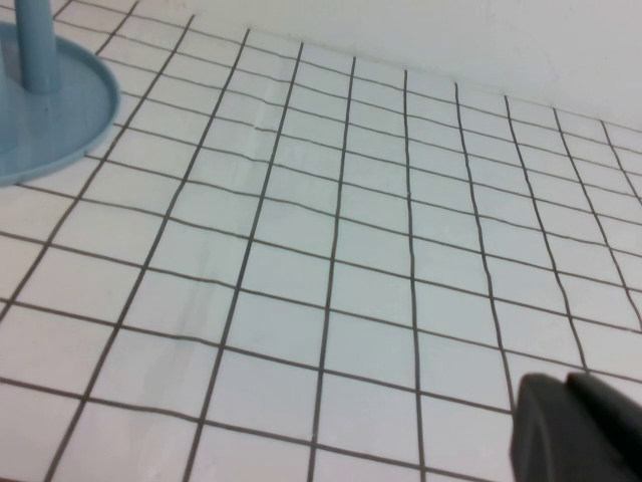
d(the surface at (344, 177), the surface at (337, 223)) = 48 mm
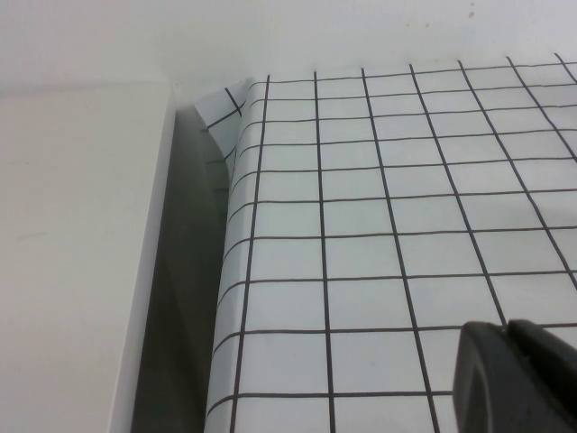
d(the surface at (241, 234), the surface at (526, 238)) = 188 mm
